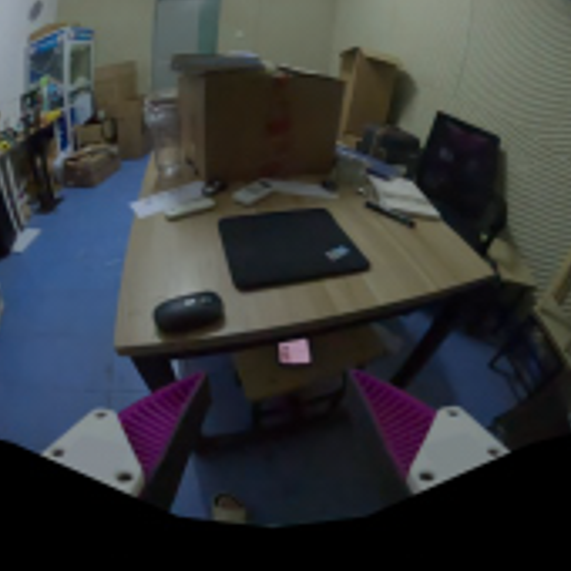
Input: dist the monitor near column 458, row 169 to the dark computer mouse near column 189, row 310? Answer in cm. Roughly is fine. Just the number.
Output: 169
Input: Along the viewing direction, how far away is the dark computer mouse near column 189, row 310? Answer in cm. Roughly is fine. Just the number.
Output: 39
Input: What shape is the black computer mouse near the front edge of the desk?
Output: It is a rounded oval.
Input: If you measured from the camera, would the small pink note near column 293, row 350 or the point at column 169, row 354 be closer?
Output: point at column 169, row 354
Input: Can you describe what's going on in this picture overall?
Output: A gripper with two purple ribbed fingers faces a desk in a cluttered room. On the desk are a mouse, a flat mat, some papers and a big cardboard box. More boxes, a chair and shelving stand around the room.
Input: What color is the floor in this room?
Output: The floor is blue.
